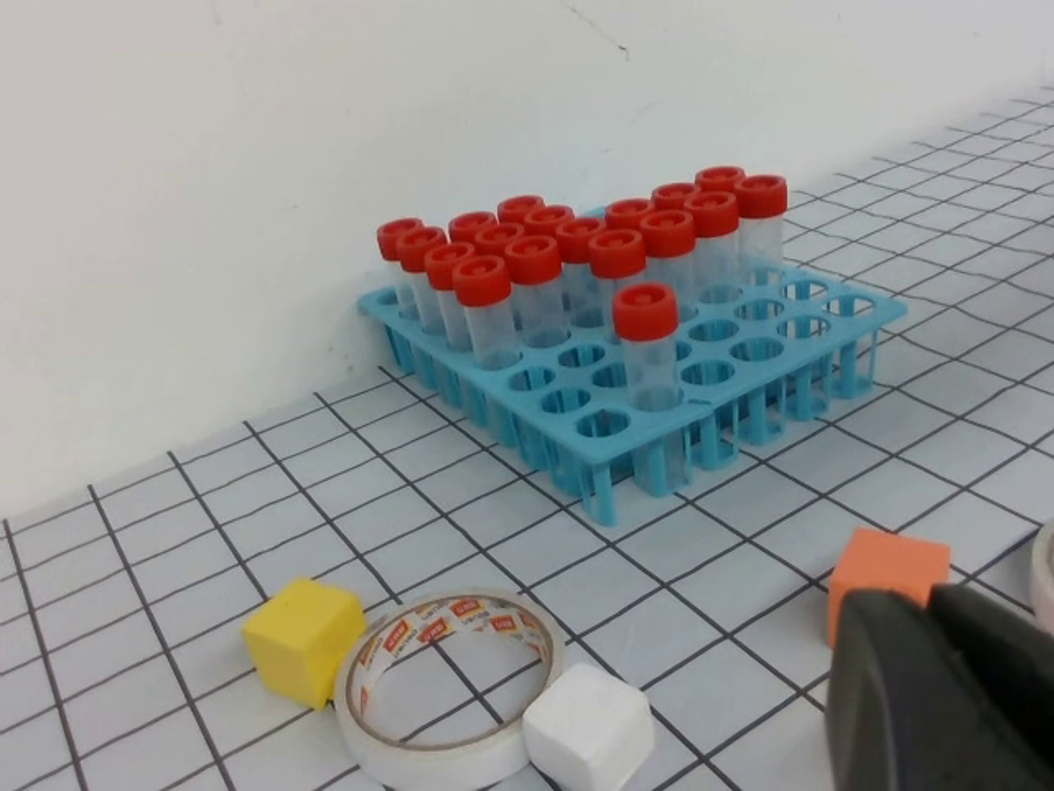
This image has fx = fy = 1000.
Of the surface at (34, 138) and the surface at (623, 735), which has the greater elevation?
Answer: the surface at (34, 138)
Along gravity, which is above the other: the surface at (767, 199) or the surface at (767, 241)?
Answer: the surface at (767, 199)
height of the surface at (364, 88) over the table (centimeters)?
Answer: 18.0 centimetres
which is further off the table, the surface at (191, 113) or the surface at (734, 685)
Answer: the surface at (191, 113)
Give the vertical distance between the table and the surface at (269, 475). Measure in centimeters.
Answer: 0.0 centimetres
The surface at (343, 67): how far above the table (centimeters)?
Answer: 19.4 centimetres
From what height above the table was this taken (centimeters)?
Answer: 28.8 centimetres
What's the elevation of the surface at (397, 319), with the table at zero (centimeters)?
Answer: 5.1 centimetres
